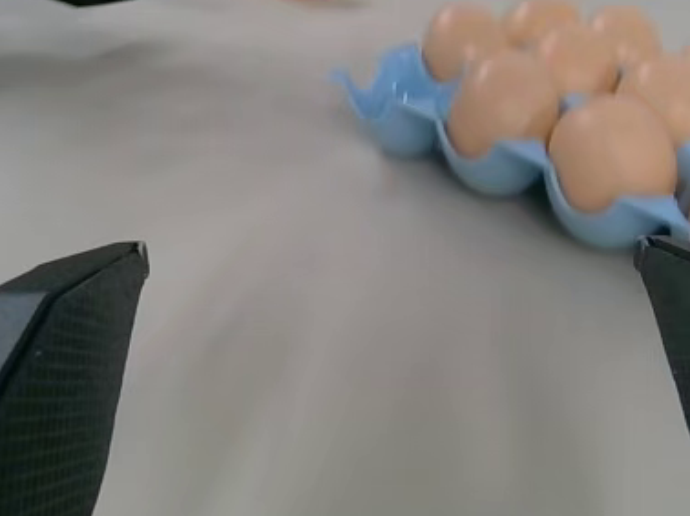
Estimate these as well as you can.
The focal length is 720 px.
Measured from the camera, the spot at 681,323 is 9.2 centimetres away.
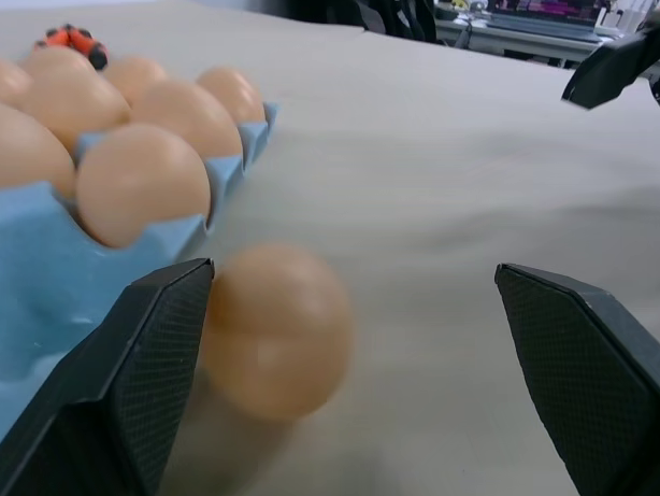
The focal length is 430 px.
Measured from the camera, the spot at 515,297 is 9.5 centimetres away.
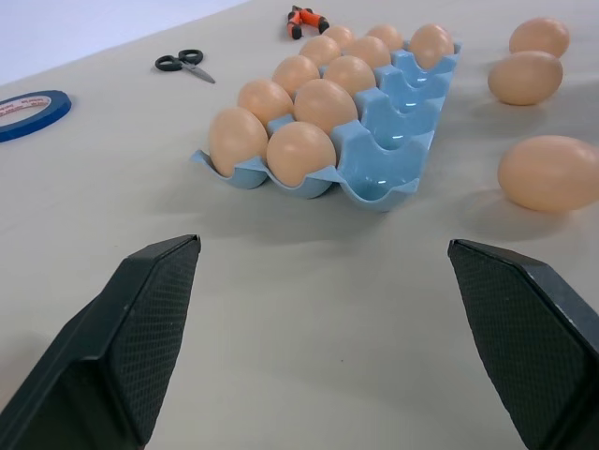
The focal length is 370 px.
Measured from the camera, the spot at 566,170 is 17.9 centimetres away.
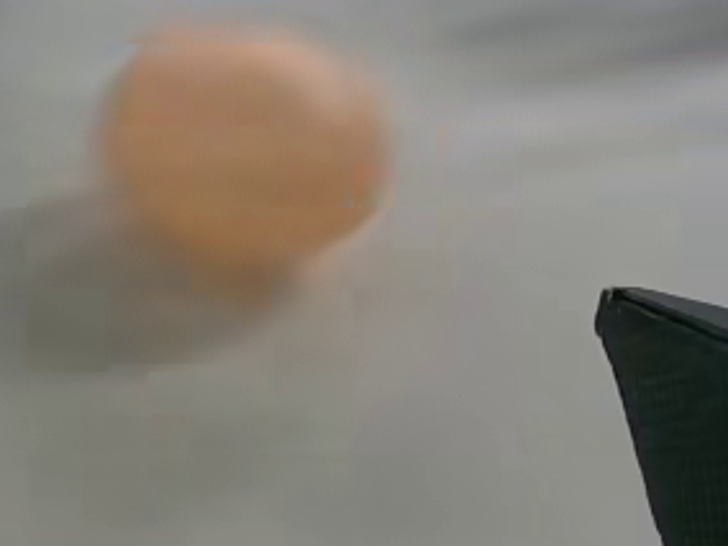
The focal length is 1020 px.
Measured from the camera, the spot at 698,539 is 8.8 centimetres away.
